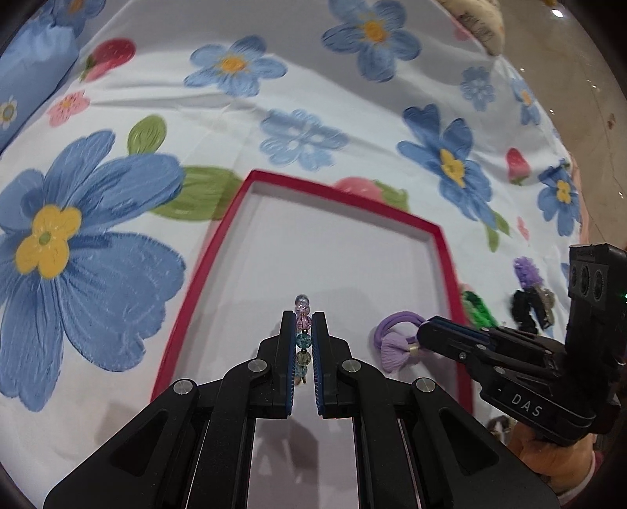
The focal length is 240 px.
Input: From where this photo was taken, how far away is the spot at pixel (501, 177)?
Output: 43.4 cm
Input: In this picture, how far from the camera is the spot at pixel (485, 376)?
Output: 9.4 cm
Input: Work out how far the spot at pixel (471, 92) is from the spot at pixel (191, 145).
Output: 53.7 cm
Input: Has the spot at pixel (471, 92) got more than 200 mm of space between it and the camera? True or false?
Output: True
